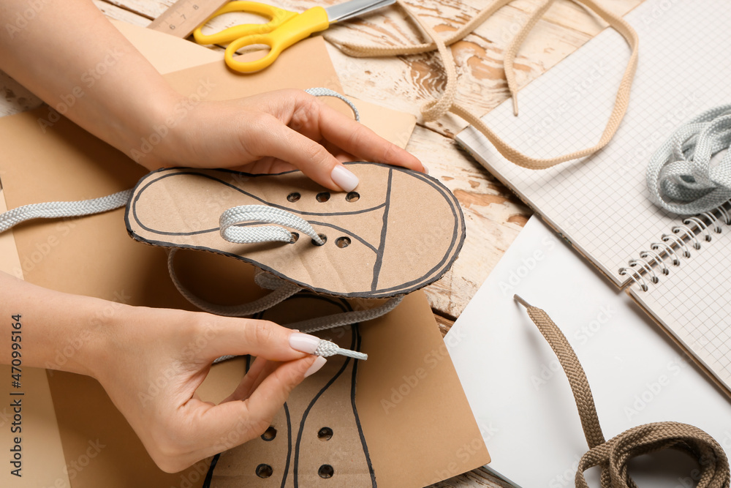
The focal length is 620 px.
Compute the depth of the brown cardboard piece seen at <347, 224> in camera coordinates.
about 0.336 m

Length of the brown cardboard piece seen at <347, 224>?
about 0.180 m

